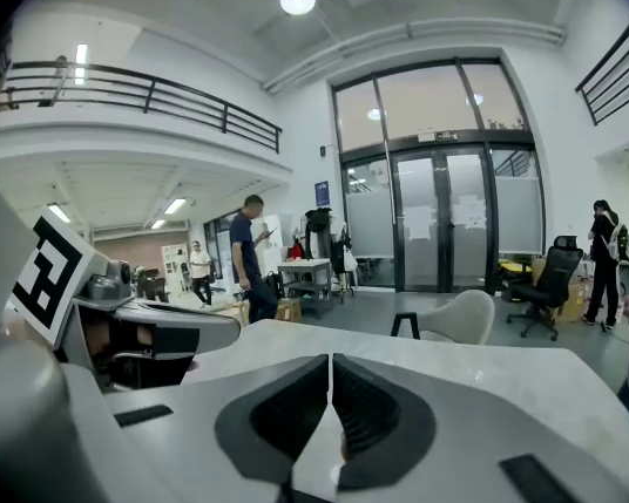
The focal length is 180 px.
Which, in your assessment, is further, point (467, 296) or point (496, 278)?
point (496, 278)

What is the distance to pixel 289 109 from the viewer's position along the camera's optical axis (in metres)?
3.334

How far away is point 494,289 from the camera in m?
1.927

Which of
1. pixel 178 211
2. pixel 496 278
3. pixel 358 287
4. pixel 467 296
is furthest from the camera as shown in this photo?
pixel 178 211

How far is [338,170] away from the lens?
3.085 m

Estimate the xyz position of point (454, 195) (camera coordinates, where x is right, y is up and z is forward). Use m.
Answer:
(2.126, 0.928, 2.220)

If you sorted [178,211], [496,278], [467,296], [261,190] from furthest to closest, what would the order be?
[178,211], [261,190], [496,278], [467,296]

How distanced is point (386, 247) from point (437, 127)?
224.1cm

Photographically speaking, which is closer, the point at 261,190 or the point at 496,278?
the point at 496,278

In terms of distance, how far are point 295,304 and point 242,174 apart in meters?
2.318

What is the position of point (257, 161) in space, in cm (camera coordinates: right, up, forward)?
(-98.5, 155.4, 287.7)

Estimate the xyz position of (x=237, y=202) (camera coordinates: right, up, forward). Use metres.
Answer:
(-2.003, 1.300, 4.459)

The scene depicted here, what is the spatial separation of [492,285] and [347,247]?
2435mm

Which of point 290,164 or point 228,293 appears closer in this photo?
point 290,164

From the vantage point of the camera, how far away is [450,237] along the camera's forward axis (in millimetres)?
2322

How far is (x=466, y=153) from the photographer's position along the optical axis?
201.9 cm

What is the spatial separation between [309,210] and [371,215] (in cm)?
109.0

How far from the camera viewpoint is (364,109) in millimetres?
2845

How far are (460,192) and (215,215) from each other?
5.952 meters

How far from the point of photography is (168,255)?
485.9 cm

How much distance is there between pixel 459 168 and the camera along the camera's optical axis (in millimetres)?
2122

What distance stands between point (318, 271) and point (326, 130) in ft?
8.311

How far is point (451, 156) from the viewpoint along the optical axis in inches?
85.27
